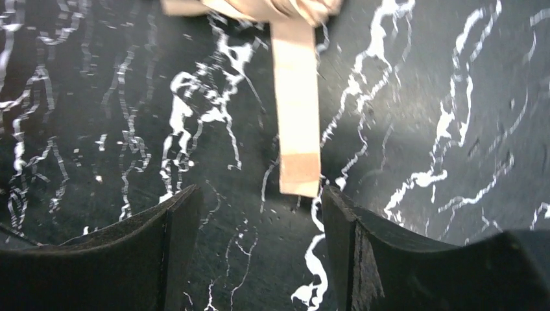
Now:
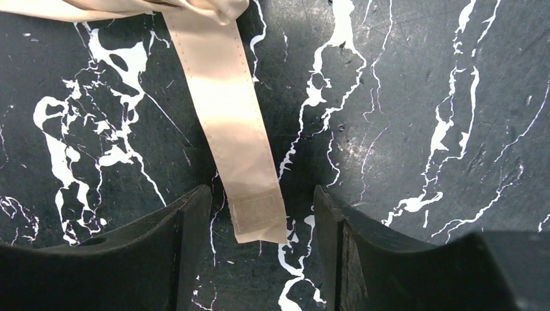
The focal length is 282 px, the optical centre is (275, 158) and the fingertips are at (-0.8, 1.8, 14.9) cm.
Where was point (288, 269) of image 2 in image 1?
[317, 224]
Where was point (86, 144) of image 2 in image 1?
[198, 105]
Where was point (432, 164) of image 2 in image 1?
[438, 147]
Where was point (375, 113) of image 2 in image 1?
[396, 103]
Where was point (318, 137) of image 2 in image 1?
[353, 117]
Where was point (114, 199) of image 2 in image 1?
[204, 147]
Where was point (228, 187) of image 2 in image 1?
[283, 145]
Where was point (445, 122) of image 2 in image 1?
[447, 113]
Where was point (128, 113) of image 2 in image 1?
[229, 86]
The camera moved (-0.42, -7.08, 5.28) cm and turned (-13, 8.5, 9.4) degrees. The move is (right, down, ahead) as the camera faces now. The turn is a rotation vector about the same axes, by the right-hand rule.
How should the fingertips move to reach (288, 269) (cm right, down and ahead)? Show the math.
Match in image 1: (317, 224)
Lens distortion: small
Corrected for the turn = (317, 224) rotated by (13, -8.5, -9.4) degrees = (279, 155)
Disparity in y = 155 − 269 = -114 px
Pixels from centre = 155 − 158 = -3 px
Depth = (focal length × move down − pixels from centre × move ahead) / disparity = (282 × (-7.08) − (-3) × 5.28) / (-114) = (-1996.56 − (-15.84)) / (-114) = -1980.72 / (-114) = 17.4 cm
Right of the camera = (x − centre x) × depth / focal length = (288 − 275) × 17.4 / 282 = 0.8 cm
Down from the camera = (y − centre y) × depth / focal length = (269 − 158) × 17.4 / 282 = 6.8 cm
Offset = (right, down, depth) − fingertips = (0.8, 6.8, 17.4) − (-0.8, 1.8, 14.9) = (1.6, 5.0, 2.5) cm
If I closed now, would that point be between the fingertips? no
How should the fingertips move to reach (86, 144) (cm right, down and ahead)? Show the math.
Match in image 1: (198, 105)
Lens distortion: small
Corrected for the turn = (198, 105) rotated by (13, -8.5, -9.4) degrees = (129, 49)
Disparity in y = 49 − 144 = -95 px
Pixels from centre = 49 − 158 = -109 px
Depth = (focal length × move down − pixels from centre × move ahead) / disparity = (282 × (-7.08) − (-109) × 5.28) / (-95) = (-1996.56 − (-575.52)) / (-95) = -1421.04 / (-95) = 15.0 cm
Right of the camera = (x − centre x) × depth / focal length = (86 − 275) × 15.0 / 282 = -10.1 cm
Down from the camera = (y − centre y) × depth / focal length = (144 − 158) × 15.0 / 282 = -0.7 cm
Offset = (right, down, depth) − fingertips = (-10.1, -0.7, 15.0) − (-0.8, 1.8, 14.9) = (-9.3, -2.5, 0.1) cm
If I closed now, would that point be between the fingertips? no
